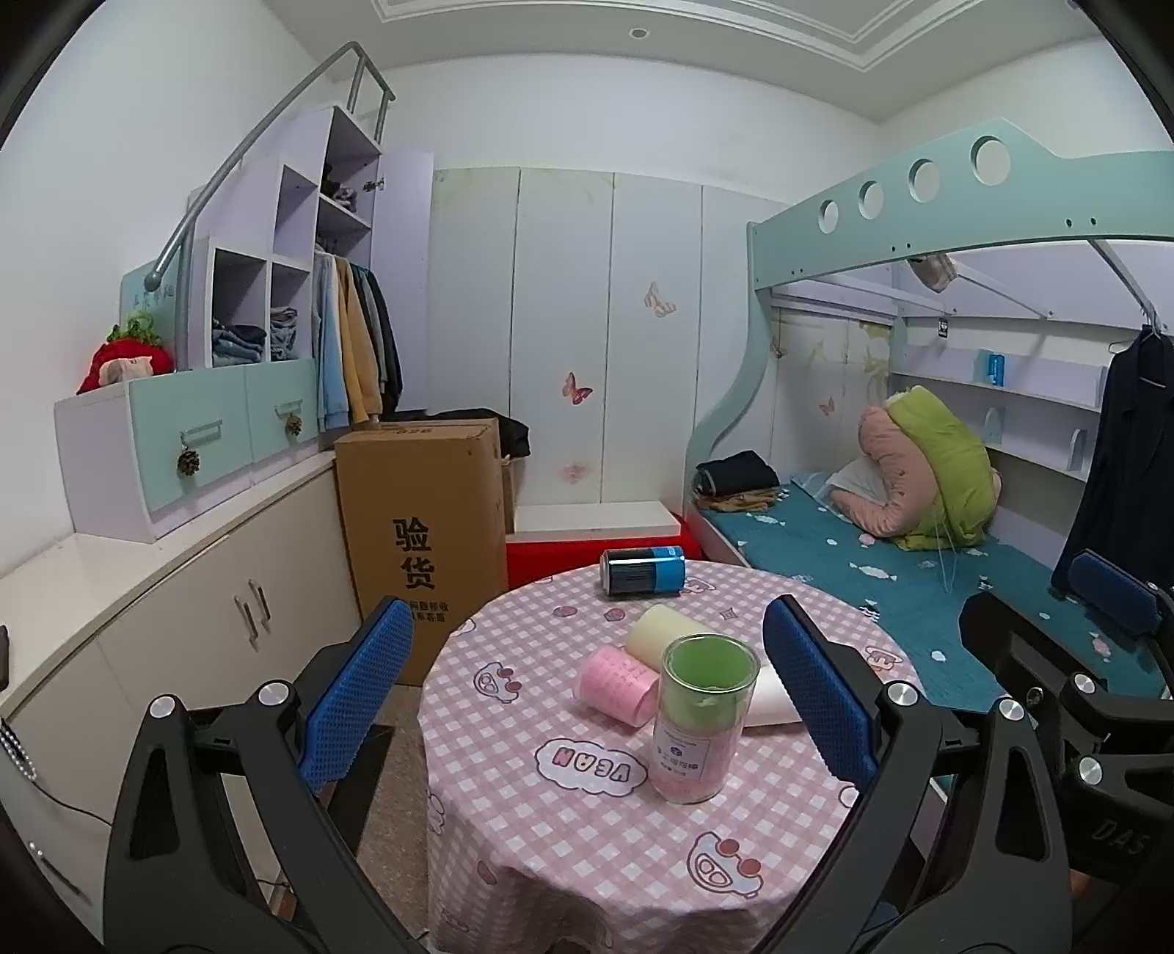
If this were one lens of a stereo pair, which would show the smaller disparity between left and right images: the blue can located at <643, 571> or the pink roll located at <615, 687>? The blue can.
Which of the image's two halves, left or right, should you print if you want the white paper cup located at <766, 701> in the print? Right.
With a depth crop keeping only points farther than some threshold, which of the blue can located at <643, 571> or the pink roll located at <615, 687> could be kept while the other is removed? The blue can.
Is the white paper cup located at <766, 701> neither left of the centre nor in the exact middle of the photo? Yes.
